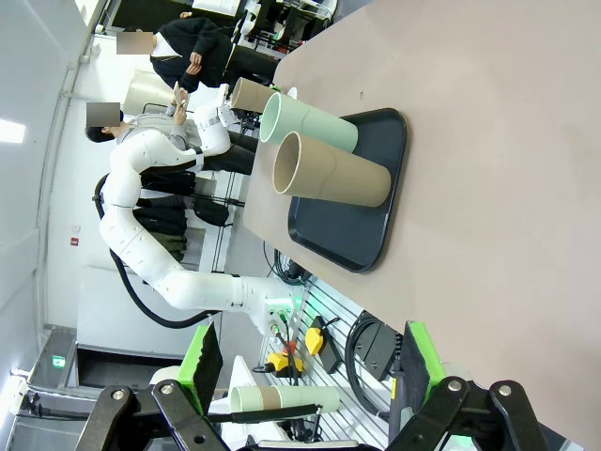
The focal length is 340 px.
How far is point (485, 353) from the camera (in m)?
0.311
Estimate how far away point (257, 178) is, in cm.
106.9
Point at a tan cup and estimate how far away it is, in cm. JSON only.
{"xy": [314, 169], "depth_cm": 42.3}
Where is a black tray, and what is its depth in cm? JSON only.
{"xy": [347, 234], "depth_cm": 57.7}
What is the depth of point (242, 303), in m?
0.969
